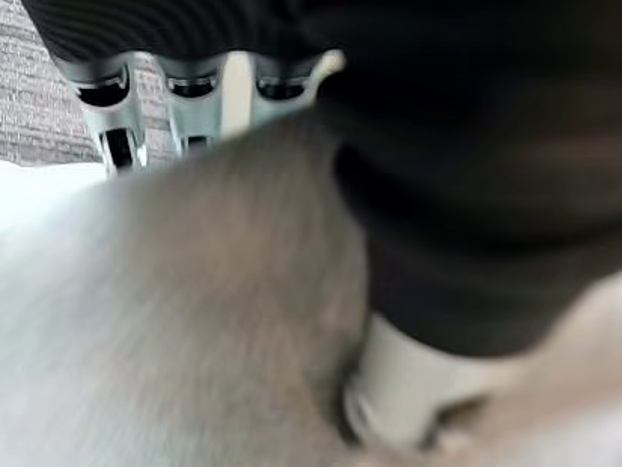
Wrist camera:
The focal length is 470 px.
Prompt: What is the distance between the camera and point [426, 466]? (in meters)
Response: The depth of point [426, 466] is 0.101 meters.

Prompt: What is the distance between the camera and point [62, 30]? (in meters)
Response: The depth of point [62, 30] is 0.089 meters.

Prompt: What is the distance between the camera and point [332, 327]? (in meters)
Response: The depth of point [332, 327] is 0.097 meters.

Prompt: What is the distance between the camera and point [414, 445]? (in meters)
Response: The depth of point [414, 445] is 0.110 meters.

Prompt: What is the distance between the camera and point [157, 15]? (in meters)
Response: The depth of point [157, 15] is 0.081 meters.

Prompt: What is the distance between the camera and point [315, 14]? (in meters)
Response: The depth of point [315, 14] is 0.062 meters.

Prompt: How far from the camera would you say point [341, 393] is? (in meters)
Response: Point [341, 393] appears at a camera distance of 0.096 meters.

